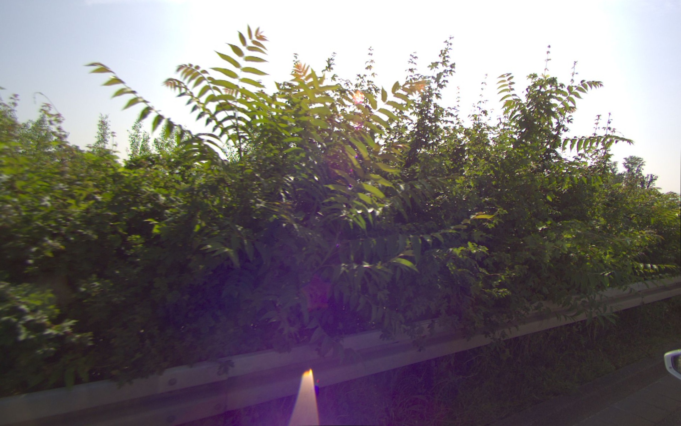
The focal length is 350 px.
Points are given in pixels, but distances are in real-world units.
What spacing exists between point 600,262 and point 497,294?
1.03 m

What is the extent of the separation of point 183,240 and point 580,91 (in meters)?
3.11

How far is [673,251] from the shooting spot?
16.8 ft

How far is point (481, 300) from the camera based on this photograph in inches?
98.0

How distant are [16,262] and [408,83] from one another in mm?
2278

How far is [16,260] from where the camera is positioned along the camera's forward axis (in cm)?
146

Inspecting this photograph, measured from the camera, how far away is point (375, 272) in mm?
1783

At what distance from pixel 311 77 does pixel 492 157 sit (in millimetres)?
1886

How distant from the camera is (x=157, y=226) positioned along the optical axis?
2.02 metres

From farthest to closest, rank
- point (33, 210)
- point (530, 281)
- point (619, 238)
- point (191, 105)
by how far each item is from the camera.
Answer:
point (619, 238) > point (530, 281) > point (191, 105) > point (33, 210)

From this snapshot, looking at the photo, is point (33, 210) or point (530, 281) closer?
point (33, 210)

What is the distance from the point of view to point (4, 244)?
1.59m

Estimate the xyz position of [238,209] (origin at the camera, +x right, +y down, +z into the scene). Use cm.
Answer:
(-60, -3, 202)

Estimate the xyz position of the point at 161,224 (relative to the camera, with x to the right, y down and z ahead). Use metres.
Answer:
(-1.03, 0.05, 1.99)

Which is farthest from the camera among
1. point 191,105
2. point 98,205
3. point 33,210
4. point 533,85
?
point 533,85

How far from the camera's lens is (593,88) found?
267cm

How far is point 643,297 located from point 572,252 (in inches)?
121

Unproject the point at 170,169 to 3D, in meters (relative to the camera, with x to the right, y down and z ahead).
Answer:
(-1.35, -0.35, 2.73)

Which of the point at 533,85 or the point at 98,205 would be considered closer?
the point at 98,205

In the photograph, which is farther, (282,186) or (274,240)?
(274,240)

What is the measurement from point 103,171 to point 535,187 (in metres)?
2.87

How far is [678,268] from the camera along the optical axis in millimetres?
4548

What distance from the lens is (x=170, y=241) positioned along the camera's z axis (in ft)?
6.48
